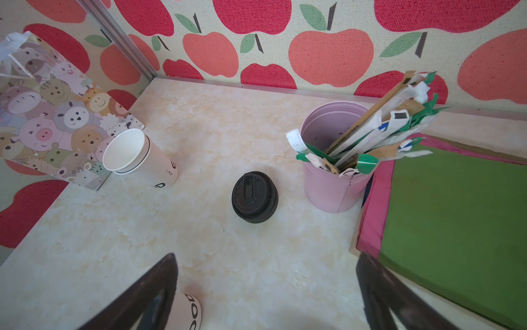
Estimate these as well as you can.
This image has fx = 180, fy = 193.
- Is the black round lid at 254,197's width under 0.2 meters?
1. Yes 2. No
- 1
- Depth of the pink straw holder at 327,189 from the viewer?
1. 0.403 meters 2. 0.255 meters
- 2
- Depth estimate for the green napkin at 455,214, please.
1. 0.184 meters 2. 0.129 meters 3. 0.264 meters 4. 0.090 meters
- 3
